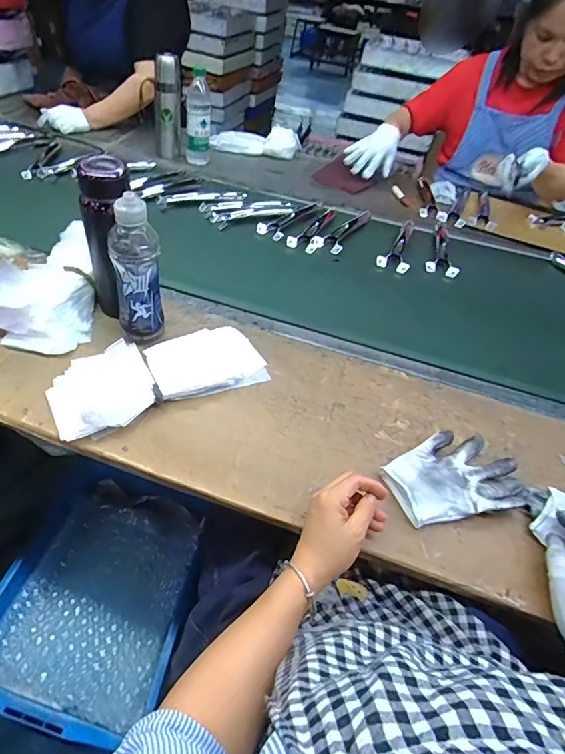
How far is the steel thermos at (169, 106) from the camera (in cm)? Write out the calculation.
Edges: (168, 52), (168, 160)
Actual span across the view ≈ 29.2 cm
Span in pixels = 160 - 52 = 108 px
Focal length ≈ 440 px
Distance = focal length × actual span / span in pixels = 440 × 29.2 / 108 = 119.0 cm
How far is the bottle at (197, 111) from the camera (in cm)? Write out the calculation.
Edges: (198, 68), (198, 165)
Actual span across the view ≈ 25.9 cm
Span in pixels = 165 - 68 = 97 px
Distance = focal length × actual span / span in pixels = 440 × 25.9 / 97 = 117.5 cm
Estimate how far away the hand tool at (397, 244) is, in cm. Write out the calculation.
Edges: (413, 222), (376, 266)
Actual span across the view ≈ 12.8 cm
Span in pixels = √((413 - 376)² + (266 - 222)²) = 57 px
Distance = focal length × actual span / span in pixels = 440 × 12.8 / 57 = 98.8 cm
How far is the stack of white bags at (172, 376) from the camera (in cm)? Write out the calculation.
Edges: (49, 407), (251, 342)
Actual span across the view ≈ 30.5 cm
Span in pixels = √((251 - 49)² + (407 - 342)²) = 212 px
Distance = focal length × actual span / span in pixels = 440 × 30.5 / 212 = 63.3 cm
